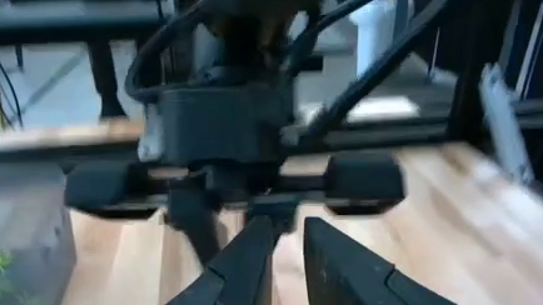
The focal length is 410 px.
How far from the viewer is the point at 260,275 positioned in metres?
0.071

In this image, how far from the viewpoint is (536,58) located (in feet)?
7.217

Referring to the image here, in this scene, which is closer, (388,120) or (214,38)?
(214,38)

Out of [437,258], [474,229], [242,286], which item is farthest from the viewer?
[474,229]

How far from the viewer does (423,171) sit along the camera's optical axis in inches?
19.96

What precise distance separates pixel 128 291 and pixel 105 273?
0.114 feet

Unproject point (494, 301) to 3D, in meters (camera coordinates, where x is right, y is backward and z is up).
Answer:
(0.177, -0.325, -0.119)

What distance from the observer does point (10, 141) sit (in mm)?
560

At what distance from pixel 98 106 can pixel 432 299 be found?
124.51 inches

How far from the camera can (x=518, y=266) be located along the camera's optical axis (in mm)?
360

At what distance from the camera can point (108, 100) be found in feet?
8.518

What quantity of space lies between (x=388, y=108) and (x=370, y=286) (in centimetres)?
62.2

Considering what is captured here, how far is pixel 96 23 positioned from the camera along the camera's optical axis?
28.96 inches

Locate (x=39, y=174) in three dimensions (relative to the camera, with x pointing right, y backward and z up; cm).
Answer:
(-22.1, -37.3, -2.1)

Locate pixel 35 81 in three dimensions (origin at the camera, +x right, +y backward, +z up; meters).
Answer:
(-2.074, -3.459, 0.622)

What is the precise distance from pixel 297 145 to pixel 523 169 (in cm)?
26.9

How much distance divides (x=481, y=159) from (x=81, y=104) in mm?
3002

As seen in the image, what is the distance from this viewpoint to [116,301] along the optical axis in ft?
1.055

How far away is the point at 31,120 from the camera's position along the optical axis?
8.923ft

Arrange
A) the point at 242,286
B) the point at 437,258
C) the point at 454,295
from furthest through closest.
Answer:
the point at 437,258 → the point at 454,295 → the point at 242,286

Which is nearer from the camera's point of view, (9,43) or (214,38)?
(214,38)

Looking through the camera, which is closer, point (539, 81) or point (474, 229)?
point (474, 229)

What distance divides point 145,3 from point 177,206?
0.724 m
